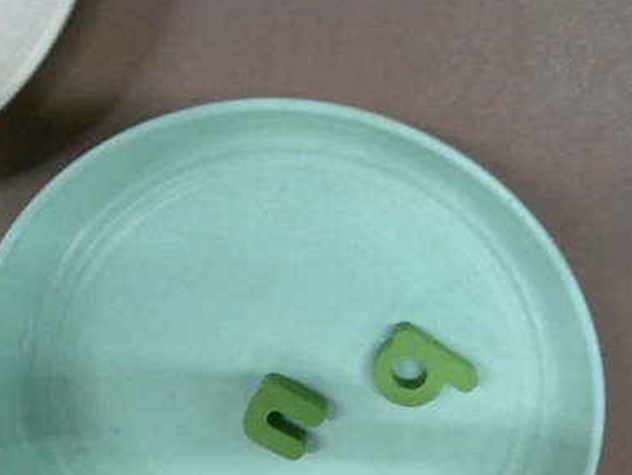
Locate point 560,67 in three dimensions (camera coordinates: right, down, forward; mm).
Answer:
(75, -53, 196)

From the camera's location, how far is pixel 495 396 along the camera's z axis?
0.680 ft

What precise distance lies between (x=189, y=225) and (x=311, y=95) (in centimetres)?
5.6

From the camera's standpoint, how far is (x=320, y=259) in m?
0.21

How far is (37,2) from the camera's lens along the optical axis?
0.19 m

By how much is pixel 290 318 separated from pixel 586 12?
13.2 cm

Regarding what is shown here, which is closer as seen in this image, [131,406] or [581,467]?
[581,467]

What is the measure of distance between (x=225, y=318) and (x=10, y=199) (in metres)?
0.08

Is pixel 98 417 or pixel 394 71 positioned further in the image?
pixel 98 417

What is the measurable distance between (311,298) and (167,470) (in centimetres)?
8.3

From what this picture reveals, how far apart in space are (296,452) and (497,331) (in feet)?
0.26

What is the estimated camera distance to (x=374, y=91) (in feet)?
0.67

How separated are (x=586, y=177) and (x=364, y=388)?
3.95 inches

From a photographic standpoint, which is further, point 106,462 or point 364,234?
point 106,462

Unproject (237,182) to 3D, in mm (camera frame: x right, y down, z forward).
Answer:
(-24, -16, 202)

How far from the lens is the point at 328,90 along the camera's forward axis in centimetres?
20.4

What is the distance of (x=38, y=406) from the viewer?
0.22 meters

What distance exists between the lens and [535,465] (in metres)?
0.20

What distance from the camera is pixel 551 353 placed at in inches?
7.65

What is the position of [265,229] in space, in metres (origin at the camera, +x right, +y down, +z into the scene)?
(-0.016, -0.002, 0.207)

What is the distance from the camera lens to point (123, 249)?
8.18 inches
